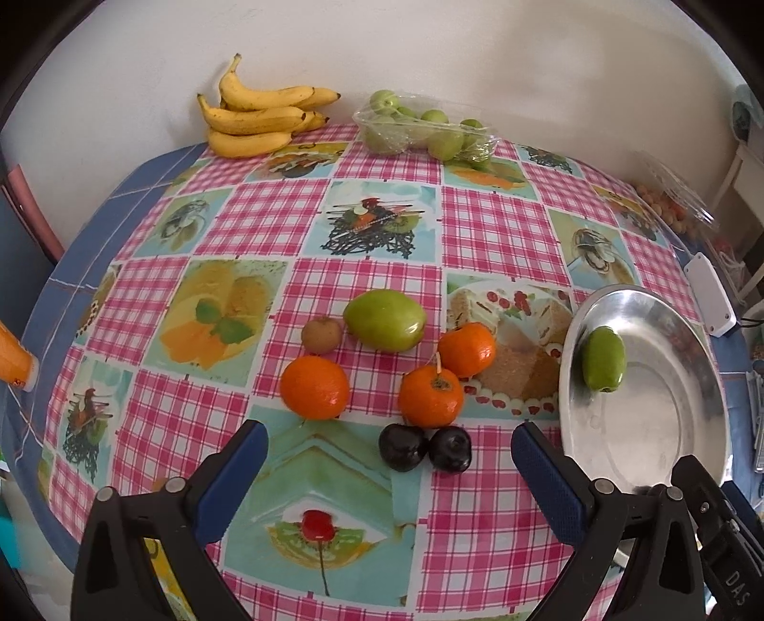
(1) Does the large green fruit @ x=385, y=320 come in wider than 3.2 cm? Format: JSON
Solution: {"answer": true}
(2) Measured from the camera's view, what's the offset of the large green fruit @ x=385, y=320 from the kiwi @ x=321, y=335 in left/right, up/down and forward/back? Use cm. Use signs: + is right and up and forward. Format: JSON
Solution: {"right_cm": 3.9, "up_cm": 0.8, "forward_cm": -0.7}
